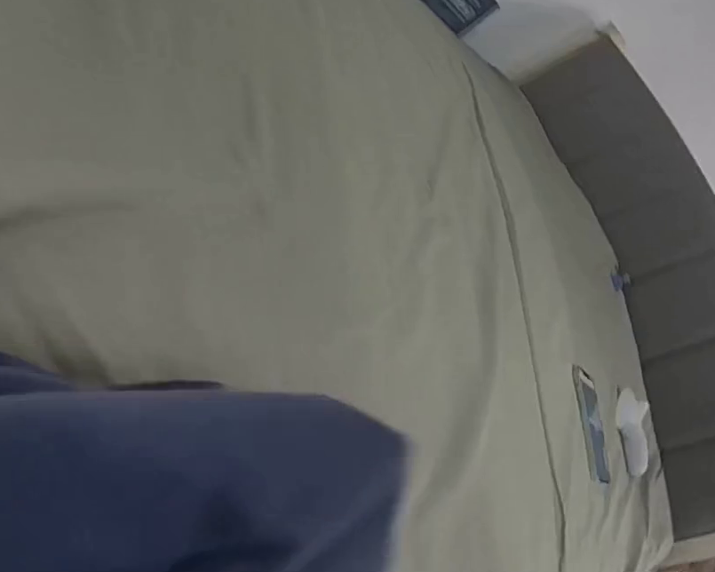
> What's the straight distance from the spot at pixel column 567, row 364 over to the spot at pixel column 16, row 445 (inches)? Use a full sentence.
The distance from the spot at pixel column 567, row 364 to the spot at pixel column 16, row 445 is 22.7 in.
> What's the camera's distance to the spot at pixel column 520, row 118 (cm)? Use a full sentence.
Looking through the camera, the spot at pixel column 520, row 118 is about 98.6 cm away.
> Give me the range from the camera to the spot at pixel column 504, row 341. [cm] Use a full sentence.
The spot at pixel column 504, row 341 appears at a camera distance of 42.1 cm.
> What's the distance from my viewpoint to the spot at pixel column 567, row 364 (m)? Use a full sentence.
The spot at pixel column 567, row 364 has a depth from the camera of 0.560 m.
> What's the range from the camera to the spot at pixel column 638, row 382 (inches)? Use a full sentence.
The spot at pixel column 638, row 382 appears at a camera distance of 30.3 in.
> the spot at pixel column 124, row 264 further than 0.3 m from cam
no
